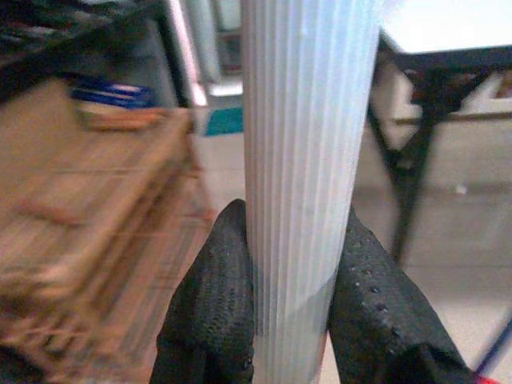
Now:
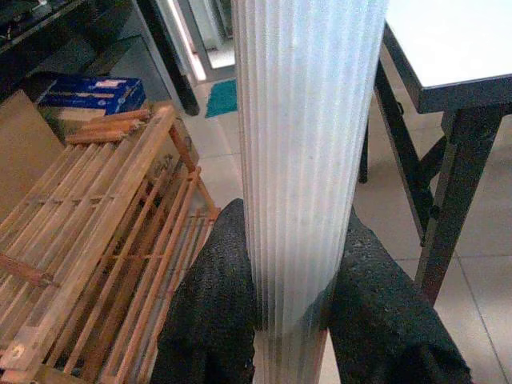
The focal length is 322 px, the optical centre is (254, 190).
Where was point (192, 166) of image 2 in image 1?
[196, 165]
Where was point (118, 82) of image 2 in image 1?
[138, 88]
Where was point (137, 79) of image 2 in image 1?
[154, 89]
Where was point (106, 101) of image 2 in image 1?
[126, 101]
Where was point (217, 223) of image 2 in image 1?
on the gripper
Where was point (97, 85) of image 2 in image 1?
[118, 88]
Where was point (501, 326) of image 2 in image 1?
[458, 319]
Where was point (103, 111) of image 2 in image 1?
[123, 109]
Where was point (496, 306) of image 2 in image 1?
[454, 304]
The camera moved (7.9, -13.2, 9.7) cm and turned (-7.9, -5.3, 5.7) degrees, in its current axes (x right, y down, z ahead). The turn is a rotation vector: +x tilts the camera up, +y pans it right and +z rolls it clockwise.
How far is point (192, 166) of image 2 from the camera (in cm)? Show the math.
Same point in image 1: (196, 165)
Lens distortion: small
Without the rotation = (196, 165) rotated by (7.9, 5.3, -5.7) degrees = (221, 125)
Shift in y = 125 − 166 = -41 px
Pixels from centre = 125 − 190 = -65 px
Depth = (focal length × move down − pixels from centre × move ahead) / shift = (322 × (-13.2) − (-65) × 9.7) / (-41) = (-4250.4 − (-630.5)) / (-41) = -3619.9 / (-41) = 88.3 cm
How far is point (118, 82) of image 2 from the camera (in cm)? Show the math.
Same point in image 1: (138, 88)
Lens distortion: small
Without the rotation = (138, 88) rotated by (7.9, 5.3, -5.7) degrees = (154, 52)
Shift in x = 154 − 118 = 36 px
Pixels from centre = 154 − 254 = -100 px
Depth = (focal length × move right − pixels from centre × move ahead) / shift = (322 × 7.9 − (-100) × 9.7) / 36 = (2543.8 − (-970)) / 36 = 3513.8 / 36 = 97.6 cm
